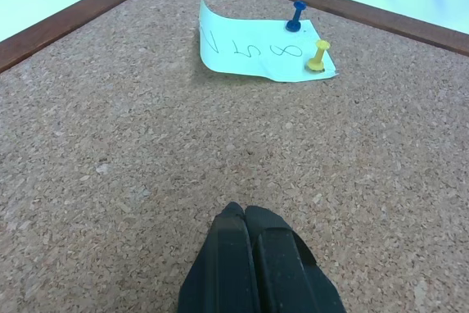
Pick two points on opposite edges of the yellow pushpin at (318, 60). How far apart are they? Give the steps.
Real size ≈ 1.4 cm
Edge pixels: (313, 71), (327, 42)
Apparent size = √((327 - 313)² + (71 - 42)²) = 32 px
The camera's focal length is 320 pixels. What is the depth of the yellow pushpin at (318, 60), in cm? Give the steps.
Distance from the camera = focal length × real size / apparent size = 320 × 1.4 / 32 = 14.0 cm
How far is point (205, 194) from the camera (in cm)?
11.1
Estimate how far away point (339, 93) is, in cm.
14.5
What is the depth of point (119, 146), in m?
0.122
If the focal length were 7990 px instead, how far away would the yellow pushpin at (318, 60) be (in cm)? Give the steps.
Distance from the camera = focal length × real size / apparent size = 7990 × 1.4 / 32 = 349.6 cm
